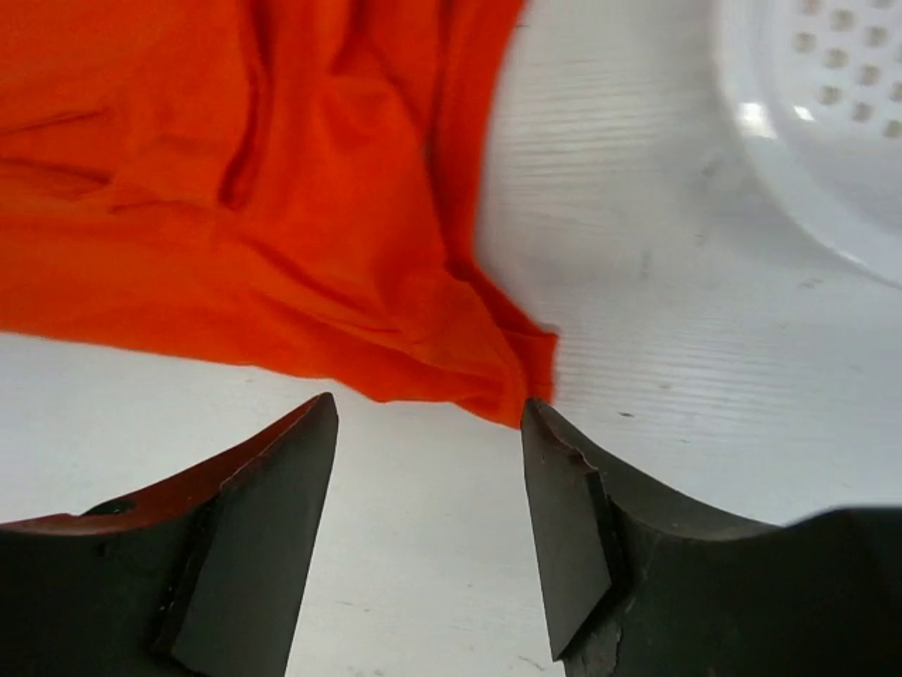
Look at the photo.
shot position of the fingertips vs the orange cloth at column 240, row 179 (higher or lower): lower
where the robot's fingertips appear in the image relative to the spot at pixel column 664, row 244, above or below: below
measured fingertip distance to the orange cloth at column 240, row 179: 7.0 inches
